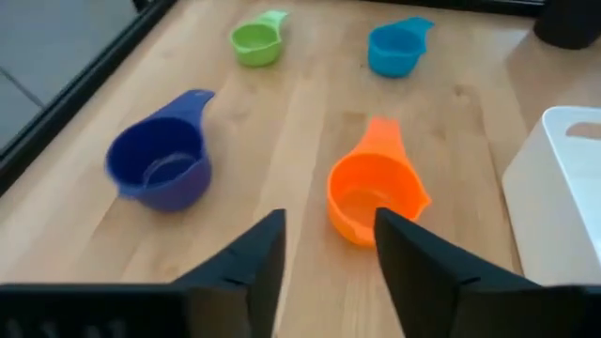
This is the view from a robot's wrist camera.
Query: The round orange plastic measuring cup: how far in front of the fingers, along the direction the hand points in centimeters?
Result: 17.4
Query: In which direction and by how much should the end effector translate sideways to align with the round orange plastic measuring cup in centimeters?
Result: right: 5.8
